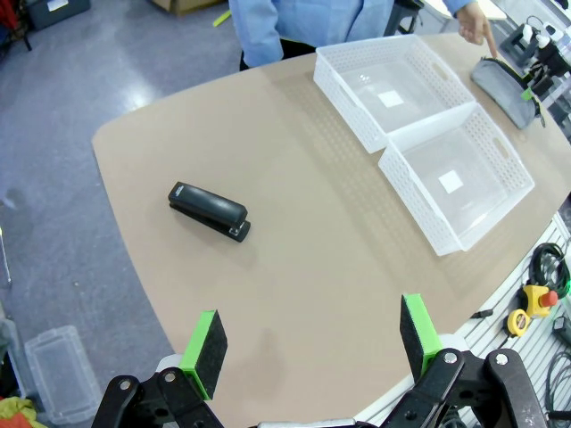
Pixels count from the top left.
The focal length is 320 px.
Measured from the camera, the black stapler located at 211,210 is 407 millimeters away.
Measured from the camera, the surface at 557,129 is 752 millimeters away.
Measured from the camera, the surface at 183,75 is 1706 millimeters away.
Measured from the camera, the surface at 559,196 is 637 millimeters away.
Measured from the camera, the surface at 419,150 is 576 millimeters away.
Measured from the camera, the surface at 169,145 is 491 millimeters away.
